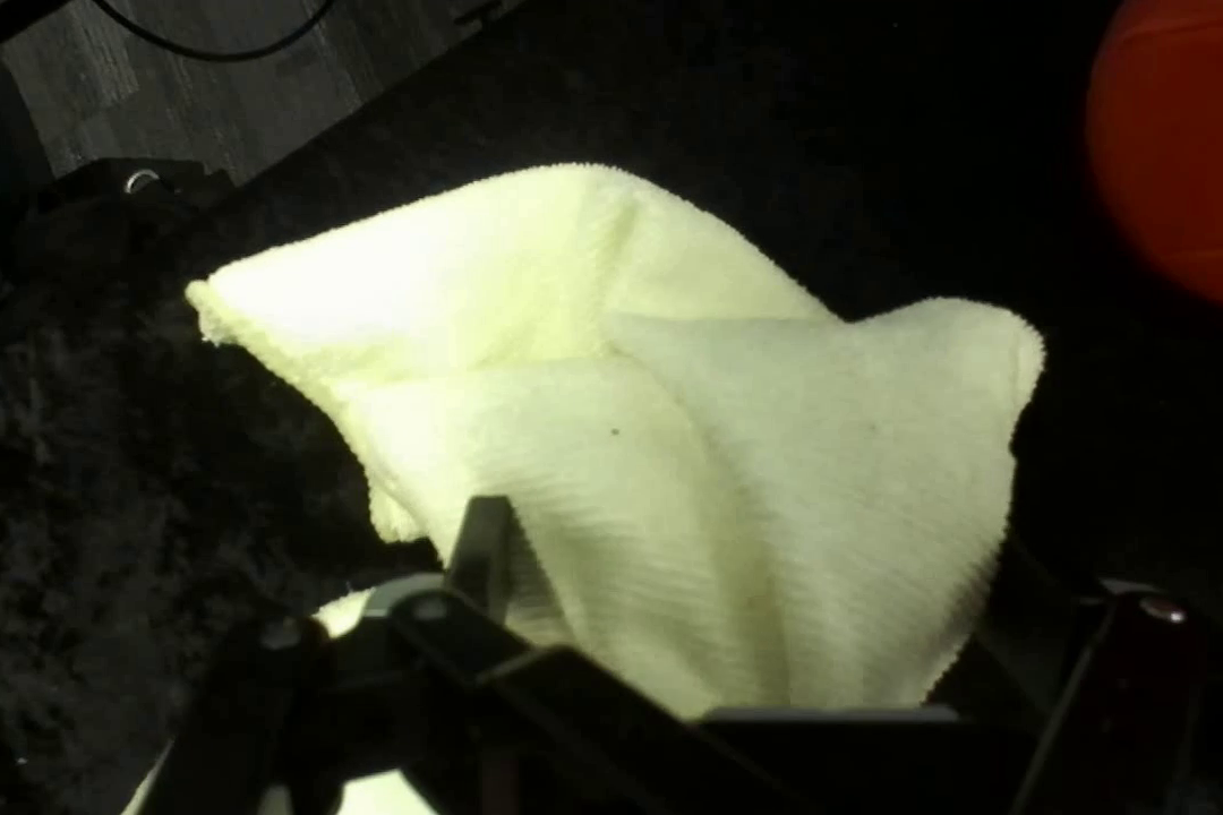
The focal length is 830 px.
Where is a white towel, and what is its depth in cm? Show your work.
Pixel: (555, 349)
Opposite edges: (204, 282), (992, 567)
Span in pixels = √((992 − 204)² + (567 − 282)²) = 838 px
True span ≈ 17.3 cm
Distance from the camera = focal length × true span / span in pixels = 830 × 17.3 / 838 = 17.1 cm
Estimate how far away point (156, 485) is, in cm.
23.0
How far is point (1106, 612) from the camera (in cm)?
11.7
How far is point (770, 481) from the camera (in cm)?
14.5
